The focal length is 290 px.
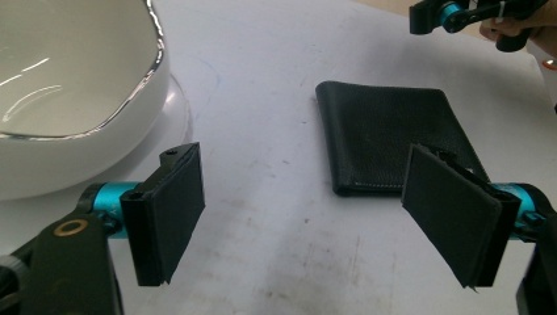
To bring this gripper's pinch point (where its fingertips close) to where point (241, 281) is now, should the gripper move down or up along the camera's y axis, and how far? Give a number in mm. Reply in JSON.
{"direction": "down", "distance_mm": 59}

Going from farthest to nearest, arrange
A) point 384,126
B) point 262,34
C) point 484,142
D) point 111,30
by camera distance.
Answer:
1. point 262,34
2. point 484,142
3. point 384,126
4. point 111,30

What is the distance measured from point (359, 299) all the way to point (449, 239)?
91 mm

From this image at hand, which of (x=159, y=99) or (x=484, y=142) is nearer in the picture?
(x=159, y=99)

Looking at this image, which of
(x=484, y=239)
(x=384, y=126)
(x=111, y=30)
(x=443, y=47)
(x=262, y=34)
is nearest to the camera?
(x=484, y=239)

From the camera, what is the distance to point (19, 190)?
0.124m

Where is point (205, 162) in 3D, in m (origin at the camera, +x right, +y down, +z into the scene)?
(-0.050, 0.003, 0.193)

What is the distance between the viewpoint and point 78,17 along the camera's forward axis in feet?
0.597

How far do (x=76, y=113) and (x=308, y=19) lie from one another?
244 millimetres

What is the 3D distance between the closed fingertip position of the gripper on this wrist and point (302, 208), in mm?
73

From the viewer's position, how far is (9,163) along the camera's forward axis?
10.5cm

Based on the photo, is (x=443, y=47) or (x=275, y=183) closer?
(x=275, y=183)

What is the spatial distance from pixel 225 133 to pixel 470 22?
188 mm

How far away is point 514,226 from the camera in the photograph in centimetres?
6.8

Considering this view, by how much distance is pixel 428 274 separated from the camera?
0.167 m

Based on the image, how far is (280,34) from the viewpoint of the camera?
29.2cm

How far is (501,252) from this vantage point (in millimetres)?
70

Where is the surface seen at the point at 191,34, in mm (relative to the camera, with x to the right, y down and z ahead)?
(-84, -118, 273)

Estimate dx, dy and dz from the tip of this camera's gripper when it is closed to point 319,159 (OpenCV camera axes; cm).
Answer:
(2.0, -0.6, 9.3)

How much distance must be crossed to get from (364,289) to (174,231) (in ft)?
0.400

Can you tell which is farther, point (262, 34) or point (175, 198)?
point (262, 34)

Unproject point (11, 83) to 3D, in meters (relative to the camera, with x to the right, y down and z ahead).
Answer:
(-0.185, -0.051, 0.195)

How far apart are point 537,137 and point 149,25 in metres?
0.319

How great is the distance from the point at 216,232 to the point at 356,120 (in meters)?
0.125

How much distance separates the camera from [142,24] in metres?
0.161

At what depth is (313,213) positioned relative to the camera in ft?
0.594

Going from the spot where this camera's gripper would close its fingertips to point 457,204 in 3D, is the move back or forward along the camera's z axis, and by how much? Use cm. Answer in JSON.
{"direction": "back", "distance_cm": 3.5}
